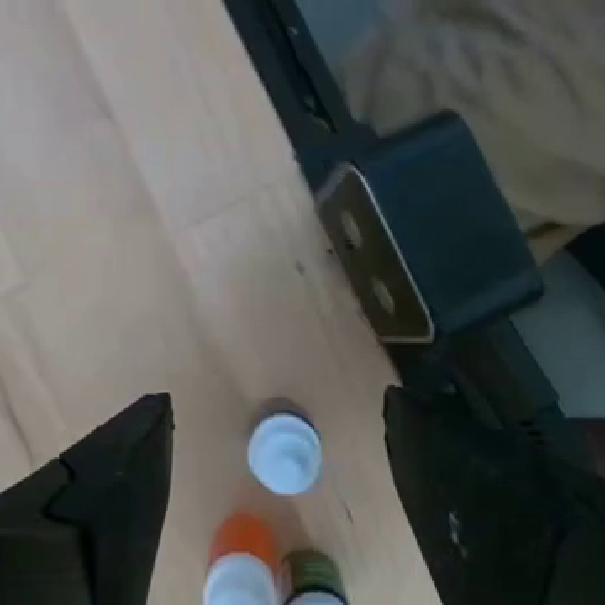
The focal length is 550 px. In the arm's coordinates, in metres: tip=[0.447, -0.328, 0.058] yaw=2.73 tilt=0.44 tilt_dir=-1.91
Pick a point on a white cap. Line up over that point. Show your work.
White cap: pixel (284, 442)
Where the gripper would land: (265, 388)
Gap right in the image: about 0.003 m
Gap up in the image: about -0.010 m
Image right, in the arm's axes = (cos(yaw), sin(yaw)) = (cos(2.73), sin(2.73)) = (-0.916, 0.400)
Image up, in the arm's axes = (-sin(yaw), cos(yaw)) = (-0.400, -0.916)
Move = gap right * image right + gap up * image up = 0.003 * (-0.916, 0.400) + (-0.010) * (-0.400, -0.916) = (0.001, 0.010) m
New position = tip + move = (0.447, -0.328) + (0.001, 0.010) = (0.448, -0.318) m
Length of the move = sqrt(0.001^2 + 0.010^2) = 0.010 m
Lined up before the move (within 0.02 m)? 0.010 < 0.02, so yes
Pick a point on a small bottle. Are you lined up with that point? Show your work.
Small bottle: pixel (244, 560)
Where the gripper would land: (265, 388)
Gap right in the image: about -0.006 m
Gap up in the image: about -0.041 m
Image right, in the arm's axes = (cos(yaw), sin(yaw)) = (cos(2.73), sin(2.73)) = (-0.916, 0.400)
Image up, in the arm's axes = (-sin(yaw), cos(yaw)) = (-0.400, -0.916)
Move = gap right * image right + gap up * image up = -0.006 * (-0.916, 0.400) + (-0.041) * (-0.400, -0.916) = (0.022, 0.035) m
New position = tip + move = (0.447, -0.328) + (0.022, 0.035) = (0.469, -0.293) m
Length of the move = sqrt(0.022^2 + 0.035^2) = 0.041 m
Lined up (within 0.02 m)? 0.041 >= 0.02, so no
